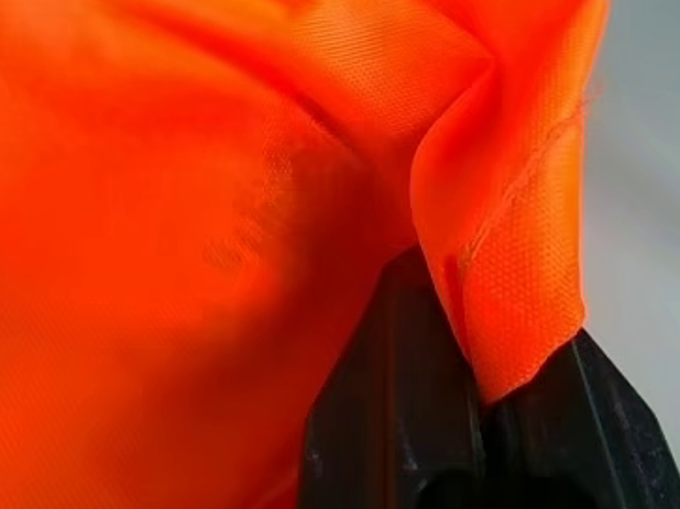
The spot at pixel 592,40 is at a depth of 0.077 m.
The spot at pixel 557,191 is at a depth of 0.067 m.
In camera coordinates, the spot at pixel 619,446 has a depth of 0.062 m.
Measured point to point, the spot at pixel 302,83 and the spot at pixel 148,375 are 0.042 m apart.
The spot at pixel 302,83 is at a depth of 0.098 m.
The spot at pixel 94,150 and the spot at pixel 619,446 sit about 0.072 m from each other.
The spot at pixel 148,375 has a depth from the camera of 0.092 m.
